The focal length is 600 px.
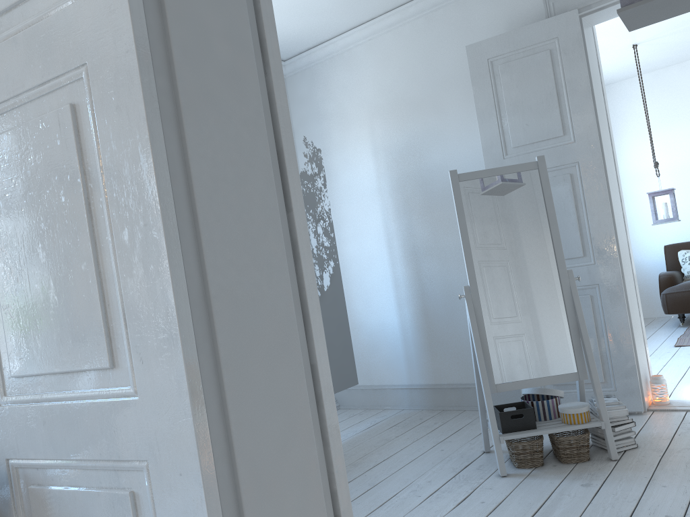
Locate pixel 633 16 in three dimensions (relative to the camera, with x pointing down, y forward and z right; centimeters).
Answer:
(-80, 188, 91)

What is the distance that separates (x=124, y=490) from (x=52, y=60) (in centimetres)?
81

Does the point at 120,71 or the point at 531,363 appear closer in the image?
the point at 120,71

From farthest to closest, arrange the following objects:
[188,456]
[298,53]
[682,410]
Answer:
[298,53] → [682,410] → [188,456]

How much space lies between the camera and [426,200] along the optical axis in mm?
4206

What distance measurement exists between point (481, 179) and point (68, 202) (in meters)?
2.32

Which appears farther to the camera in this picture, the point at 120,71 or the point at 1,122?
the point at 1,122

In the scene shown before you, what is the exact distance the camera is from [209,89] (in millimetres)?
1129

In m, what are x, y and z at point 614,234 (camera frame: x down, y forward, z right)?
(-0.20, 3.40, 1.53)

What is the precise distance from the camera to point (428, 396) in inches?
170

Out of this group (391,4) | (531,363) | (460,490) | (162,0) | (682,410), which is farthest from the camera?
(391,4)

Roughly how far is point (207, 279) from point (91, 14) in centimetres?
51

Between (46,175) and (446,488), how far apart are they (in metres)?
2.27

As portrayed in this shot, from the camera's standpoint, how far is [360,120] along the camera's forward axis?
449 cm

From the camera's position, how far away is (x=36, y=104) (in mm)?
1149

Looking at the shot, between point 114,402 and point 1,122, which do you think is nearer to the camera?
point 114,402

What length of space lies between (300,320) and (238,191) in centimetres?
30

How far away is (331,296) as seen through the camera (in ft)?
13.6

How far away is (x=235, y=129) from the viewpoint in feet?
3.83

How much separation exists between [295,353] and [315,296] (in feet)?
0.45

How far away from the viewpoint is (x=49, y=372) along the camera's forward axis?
3.84 ft

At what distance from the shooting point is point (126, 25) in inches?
39.9

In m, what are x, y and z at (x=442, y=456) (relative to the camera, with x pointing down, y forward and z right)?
(1.01, 3.21, 0.52)
